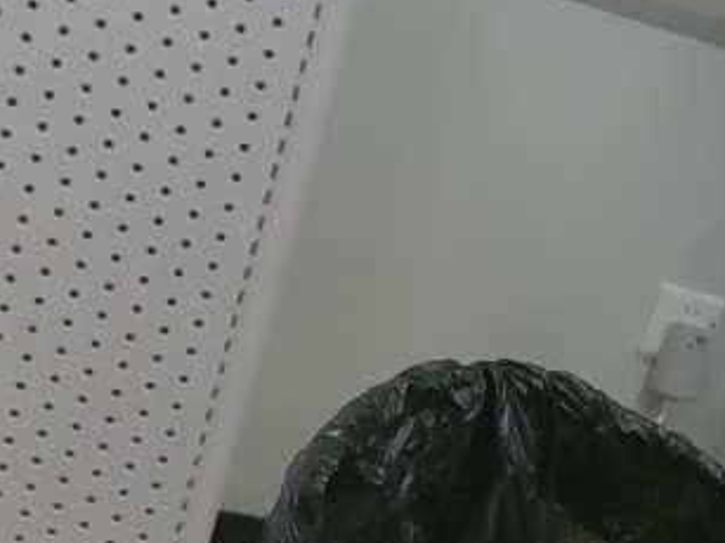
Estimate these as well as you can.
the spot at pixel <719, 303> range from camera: 1.113m
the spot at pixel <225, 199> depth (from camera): 0.481m
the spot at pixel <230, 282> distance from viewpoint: 0.489m
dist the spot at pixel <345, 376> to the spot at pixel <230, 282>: 0.549m
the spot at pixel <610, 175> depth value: 1.061m
